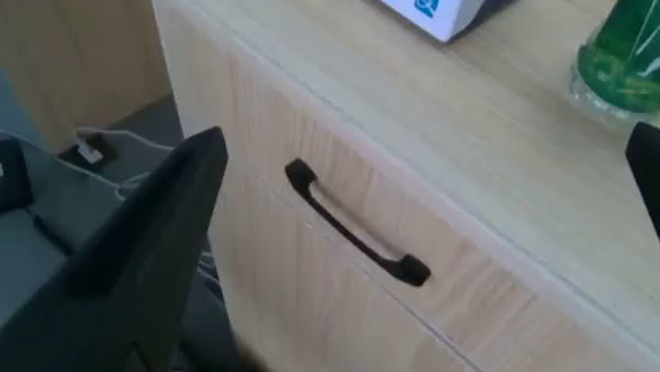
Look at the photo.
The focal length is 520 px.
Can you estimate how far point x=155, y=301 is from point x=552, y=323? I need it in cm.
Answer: about 27.0 cm
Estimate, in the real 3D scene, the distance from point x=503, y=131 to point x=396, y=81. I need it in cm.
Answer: about 7.9 cm
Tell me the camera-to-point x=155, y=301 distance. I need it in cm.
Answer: about 8.9 cm
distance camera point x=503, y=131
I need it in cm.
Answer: about 33.1 cm
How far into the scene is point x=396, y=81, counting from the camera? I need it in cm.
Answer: about 35.0 cm
